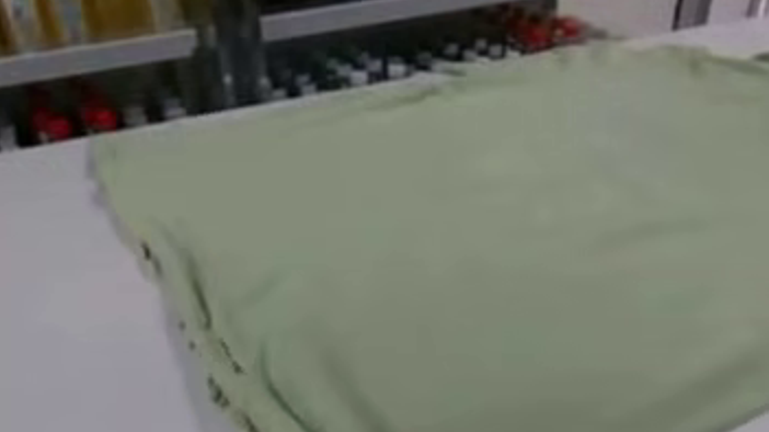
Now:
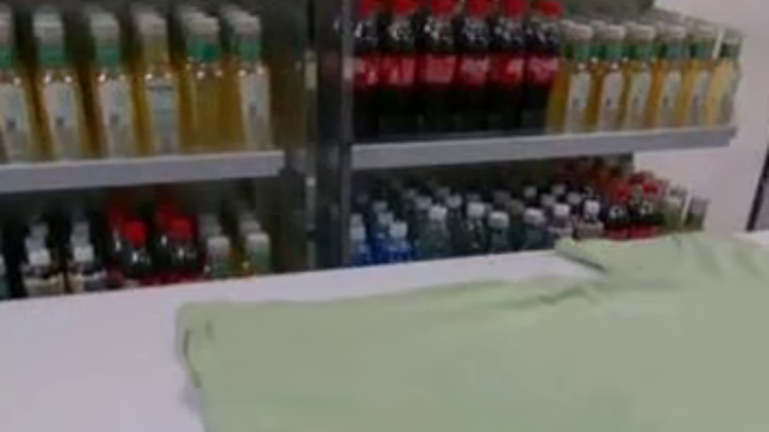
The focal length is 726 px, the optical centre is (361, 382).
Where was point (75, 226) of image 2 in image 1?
[1, 132]
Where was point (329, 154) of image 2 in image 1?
[241, 27]
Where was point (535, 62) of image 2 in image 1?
out of view
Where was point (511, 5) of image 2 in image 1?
out of view
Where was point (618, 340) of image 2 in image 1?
[474, 136]
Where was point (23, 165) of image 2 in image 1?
out of view
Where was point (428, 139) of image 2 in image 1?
[338, 1]
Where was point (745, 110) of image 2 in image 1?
out of view
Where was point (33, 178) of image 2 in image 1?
out of view
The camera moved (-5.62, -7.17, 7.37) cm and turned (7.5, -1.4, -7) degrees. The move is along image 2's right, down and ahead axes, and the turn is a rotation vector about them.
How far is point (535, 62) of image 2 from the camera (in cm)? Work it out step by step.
In image 1: out of view, so can't triangulate
Depth by eye ~ 130.8 cm
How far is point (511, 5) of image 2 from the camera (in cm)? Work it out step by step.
In image 1: out of view, so can't triangulate
Depth by eye ~ 128.4 cm
